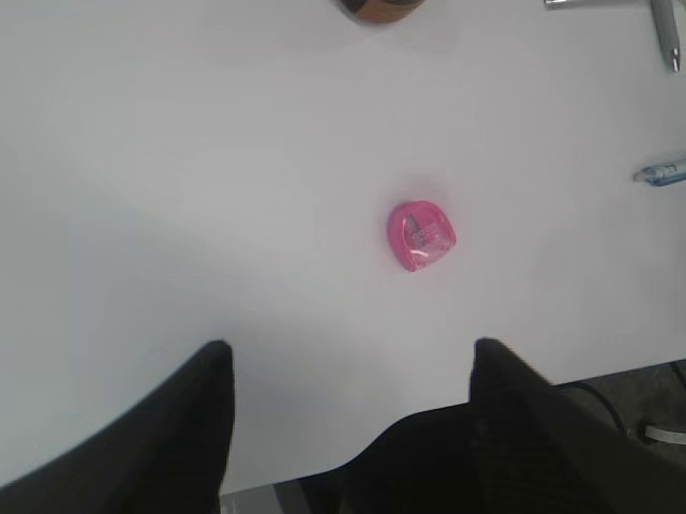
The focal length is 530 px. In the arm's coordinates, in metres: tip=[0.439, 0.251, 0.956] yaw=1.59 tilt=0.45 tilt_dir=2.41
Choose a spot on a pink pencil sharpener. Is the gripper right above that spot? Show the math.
Pink pencil sharpener: pixel (421, 236)
Spot straight below the gripper: (245, 279)
Error right in the image ≈ 0.103 m
Error up in the image ≈ 0.025 m
Image right, in the arm's axes = (cos(yaw), sin(yaw)) = (cos(1.59), sin(1.59)) = (-0.019, 1.000)
Image up, in the arm's axes = (-sin(yaw), cos(yaw)) = (-1.000, -0.019)
Move = error right × image right + error up × image up = 0.103 × (-0.019, 1.000) + 0.025 × (-1.000, -0.019) = (-0.027, 0.103) m
New position = tip + move = (0.439, 0.251) + (-0.027, 0.103) = (0.412, 0.354) m
Length of the move = √((-0.027)² + 0.103²) = 0.106 m
Lined up (within 0.02 m)? 0.106 ≥ 0.02, so no
